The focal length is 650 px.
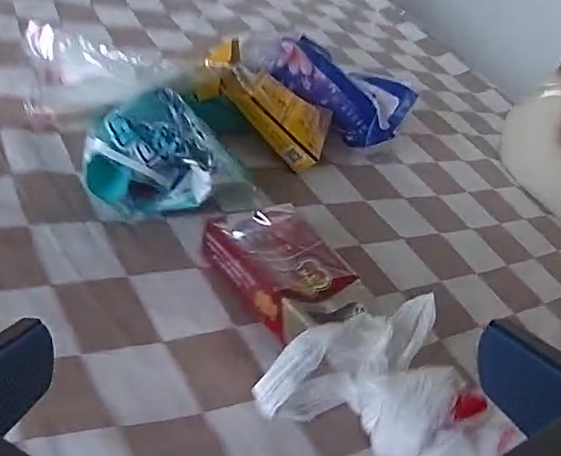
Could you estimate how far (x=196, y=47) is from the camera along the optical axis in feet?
1.725

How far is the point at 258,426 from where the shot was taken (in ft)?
0.842

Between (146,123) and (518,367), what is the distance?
0.242 m

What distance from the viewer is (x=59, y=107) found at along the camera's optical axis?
37.4cm

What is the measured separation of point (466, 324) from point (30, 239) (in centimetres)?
24.5

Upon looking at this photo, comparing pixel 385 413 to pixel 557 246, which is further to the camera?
pixel 557 246

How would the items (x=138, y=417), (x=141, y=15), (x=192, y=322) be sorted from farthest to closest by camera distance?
(x=141, y=15)
(x=192, y=322)
(x=138, y=417)

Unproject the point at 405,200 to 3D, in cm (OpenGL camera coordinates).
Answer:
(8.8, 1.9, -45.1)

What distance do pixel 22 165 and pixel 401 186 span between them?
0.268m

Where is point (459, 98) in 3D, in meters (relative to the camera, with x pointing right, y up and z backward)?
(0.196, 0.138, -0.674)

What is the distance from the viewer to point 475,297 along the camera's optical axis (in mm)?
390

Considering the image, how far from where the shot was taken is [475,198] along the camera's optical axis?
0.498 metres

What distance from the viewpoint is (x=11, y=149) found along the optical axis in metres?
0.334

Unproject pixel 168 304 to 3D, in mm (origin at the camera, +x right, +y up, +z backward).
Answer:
(-51, -36, -293)

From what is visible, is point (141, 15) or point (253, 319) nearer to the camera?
point (253, 319)

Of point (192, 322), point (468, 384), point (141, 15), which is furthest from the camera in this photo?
point (141, 15)

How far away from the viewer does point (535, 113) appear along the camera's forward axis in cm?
54.3

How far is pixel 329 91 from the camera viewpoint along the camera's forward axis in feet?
1.482

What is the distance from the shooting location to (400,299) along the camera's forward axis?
14.21 inches

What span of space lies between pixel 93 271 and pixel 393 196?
9.29 inches

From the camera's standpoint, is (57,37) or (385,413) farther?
(57,37)

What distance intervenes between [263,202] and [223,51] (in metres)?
0.117

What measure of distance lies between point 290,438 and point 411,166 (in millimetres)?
294
